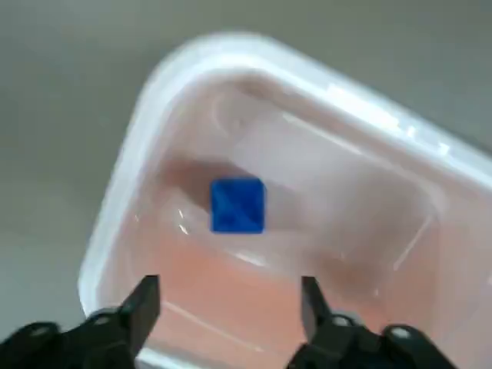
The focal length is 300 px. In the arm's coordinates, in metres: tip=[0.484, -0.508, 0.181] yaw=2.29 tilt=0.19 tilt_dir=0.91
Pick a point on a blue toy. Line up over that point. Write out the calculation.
Blue toy: pixel (237, 205)
Spot straight below the gripper: (236, 191)
Offset right in the image ≈ 0.002 m
Offset up in the image ≈ -0.015 m
Image right, in the arm's axes = (cos(yaw), sin(yaw)) = (cos(2.29), sin(2.29)) = (-0.659, 0.752)
Image up, in the arm's axes = (-sin(yaw), cos(yaw)) = (-0.752, -0.659)
Move = offset right * image right + offset up * image up = 0.002 * (-0.659, 0.752) + (-0.015) * (-0.752, -0.659) = (0.010, 0.011) m
Goal = tip + move = (0.484, -0.508) + (0.010, 0.011) = (0.494, -0.497) m
Length of the move = sqrt(0.010^2 + 0.011^2) = 0.015 m
Lined up already (within 0.02 m)? 0.015 < 0.02, so yes
